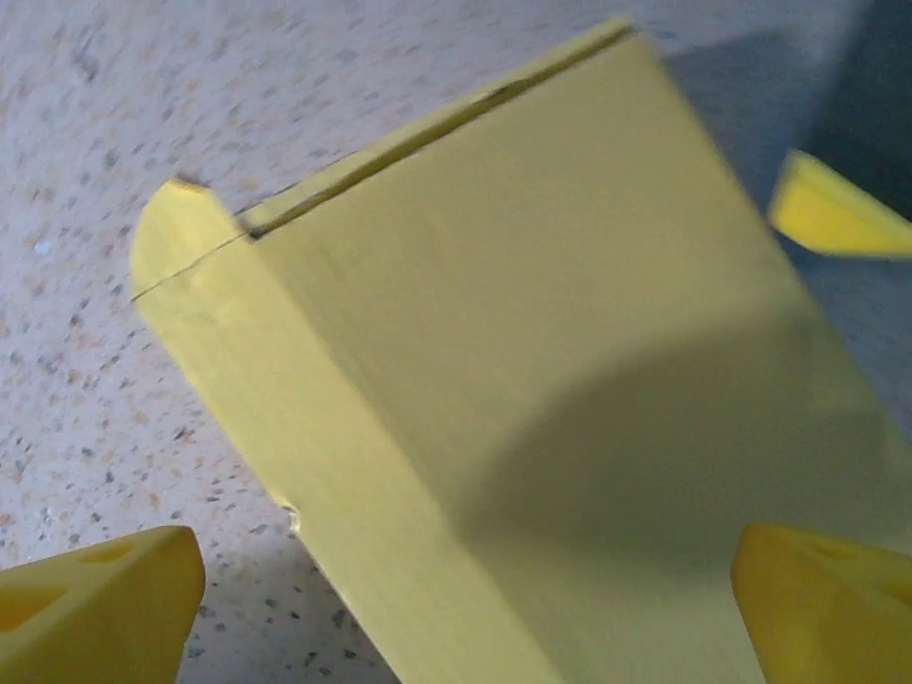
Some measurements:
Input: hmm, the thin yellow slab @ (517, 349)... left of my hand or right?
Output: right
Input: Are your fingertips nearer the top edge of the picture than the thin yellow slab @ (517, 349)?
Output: no
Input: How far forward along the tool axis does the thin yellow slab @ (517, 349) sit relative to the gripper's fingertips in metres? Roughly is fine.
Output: 0.06
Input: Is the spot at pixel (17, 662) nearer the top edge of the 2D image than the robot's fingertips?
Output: no
